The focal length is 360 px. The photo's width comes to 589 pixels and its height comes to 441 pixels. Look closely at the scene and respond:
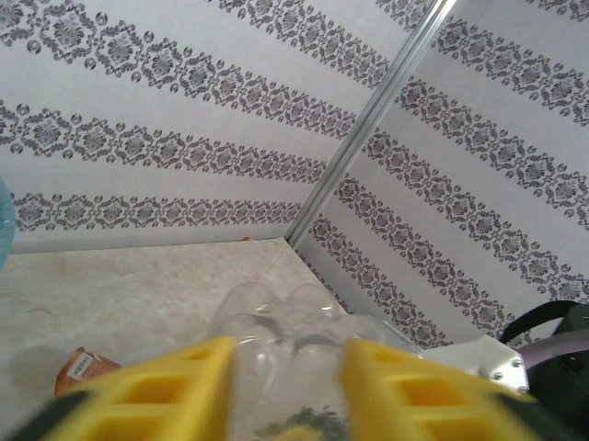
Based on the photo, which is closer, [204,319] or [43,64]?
[43,64]

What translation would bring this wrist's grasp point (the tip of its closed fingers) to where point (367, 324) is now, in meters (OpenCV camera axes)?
(0.036, 0.013, 0.073)

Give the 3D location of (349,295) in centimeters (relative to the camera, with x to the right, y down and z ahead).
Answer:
(15.7, 18.5, 93.3)

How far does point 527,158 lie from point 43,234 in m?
0.850

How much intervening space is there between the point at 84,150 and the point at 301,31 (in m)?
0.397

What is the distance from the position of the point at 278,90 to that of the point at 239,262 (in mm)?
373

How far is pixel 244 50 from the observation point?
0.569 metres

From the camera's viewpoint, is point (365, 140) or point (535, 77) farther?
point (365, 140)

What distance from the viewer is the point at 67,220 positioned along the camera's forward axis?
57.5 cm

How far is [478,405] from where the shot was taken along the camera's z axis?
0.199 feet

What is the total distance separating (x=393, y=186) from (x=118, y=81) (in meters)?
0.607

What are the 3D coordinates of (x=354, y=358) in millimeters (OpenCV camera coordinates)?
(17, 34, 90)

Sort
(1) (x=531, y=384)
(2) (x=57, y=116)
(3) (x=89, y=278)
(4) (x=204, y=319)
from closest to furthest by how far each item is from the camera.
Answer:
(1) (x=531, y=384) < (2) (x=57, y=116) < (3) (x=89, y=278) < (4) (x=204, y=319)

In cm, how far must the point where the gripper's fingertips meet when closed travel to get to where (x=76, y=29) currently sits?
48.6

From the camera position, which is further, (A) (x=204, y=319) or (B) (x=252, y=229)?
(B) (x=252, y=229)

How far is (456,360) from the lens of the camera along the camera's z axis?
14.0cm

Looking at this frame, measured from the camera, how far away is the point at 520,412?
58 millimetres

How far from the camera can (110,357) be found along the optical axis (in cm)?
48.9

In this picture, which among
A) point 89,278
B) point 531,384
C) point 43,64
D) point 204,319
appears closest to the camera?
point 531,384

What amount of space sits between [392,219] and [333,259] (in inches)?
7.81

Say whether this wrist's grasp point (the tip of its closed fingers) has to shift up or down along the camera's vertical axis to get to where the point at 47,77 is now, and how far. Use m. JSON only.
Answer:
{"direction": "up", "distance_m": 0.211}

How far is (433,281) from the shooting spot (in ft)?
2.604

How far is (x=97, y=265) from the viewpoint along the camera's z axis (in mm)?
602

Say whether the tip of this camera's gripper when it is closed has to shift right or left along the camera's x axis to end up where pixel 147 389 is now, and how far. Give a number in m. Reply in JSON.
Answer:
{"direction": "left", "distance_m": 0.029}

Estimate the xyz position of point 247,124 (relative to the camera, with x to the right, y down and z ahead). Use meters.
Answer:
(-0.077, -0.185, 0.675)

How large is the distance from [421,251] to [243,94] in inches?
19.92

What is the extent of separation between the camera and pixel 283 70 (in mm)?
643
